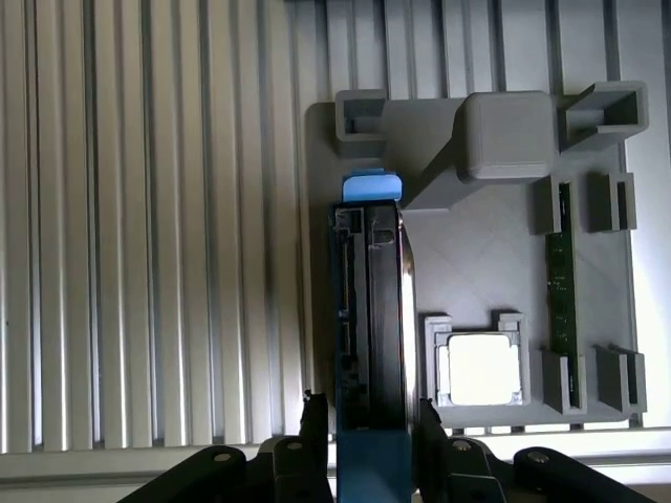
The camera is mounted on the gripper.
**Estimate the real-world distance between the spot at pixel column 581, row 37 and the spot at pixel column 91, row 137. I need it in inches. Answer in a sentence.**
My estimate is 13in.

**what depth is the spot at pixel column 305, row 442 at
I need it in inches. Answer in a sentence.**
The camera is 4in from the spot at pixel column 305, row 442.

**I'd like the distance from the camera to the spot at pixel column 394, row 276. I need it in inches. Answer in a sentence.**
The spot at pixel column 394, row 276 sits about 5in away.

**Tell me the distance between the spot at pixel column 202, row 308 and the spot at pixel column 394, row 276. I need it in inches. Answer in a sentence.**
That's roughly 7in.

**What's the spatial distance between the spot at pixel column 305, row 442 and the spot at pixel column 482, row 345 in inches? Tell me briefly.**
Around 7in.

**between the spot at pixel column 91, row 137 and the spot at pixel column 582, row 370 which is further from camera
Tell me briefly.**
The spot at pixel column 91, row 137, by depth.

